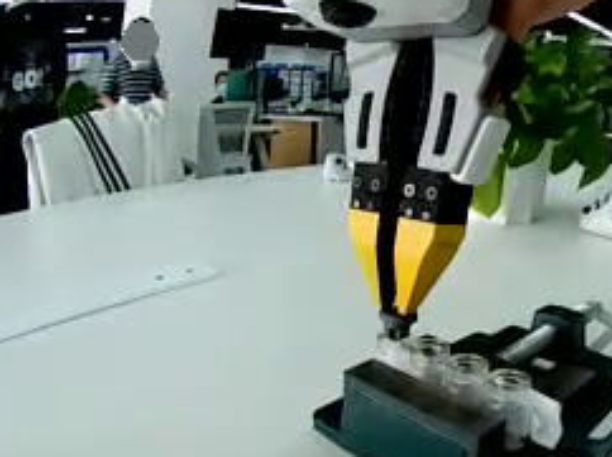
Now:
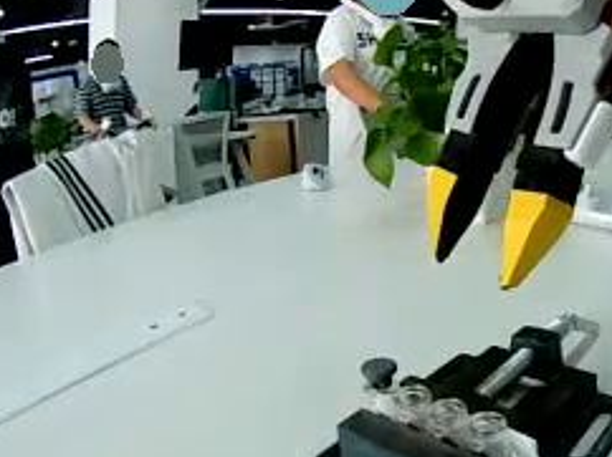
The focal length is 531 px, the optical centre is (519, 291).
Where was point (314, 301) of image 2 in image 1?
[328, 274]
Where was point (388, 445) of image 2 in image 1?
[397, 395]
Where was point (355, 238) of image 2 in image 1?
hidden
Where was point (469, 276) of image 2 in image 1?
[488, 267]
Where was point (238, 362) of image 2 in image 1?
[244, 319]
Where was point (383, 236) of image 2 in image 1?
hidden
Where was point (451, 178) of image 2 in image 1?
moved
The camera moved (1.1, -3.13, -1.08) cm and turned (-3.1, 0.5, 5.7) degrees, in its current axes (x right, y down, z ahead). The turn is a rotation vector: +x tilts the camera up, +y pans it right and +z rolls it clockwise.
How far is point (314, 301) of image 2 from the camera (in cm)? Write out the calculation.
In image 1: (328, 274)
Lens distortion: too large to triangulate
Estimated depth ≈ 44.7 cm
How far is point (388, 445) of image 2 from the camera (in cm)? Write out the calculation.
In image 1: (397, 395)
Lens distortion: too large to triangulate
Estimated depth ≈ 21.5 cm
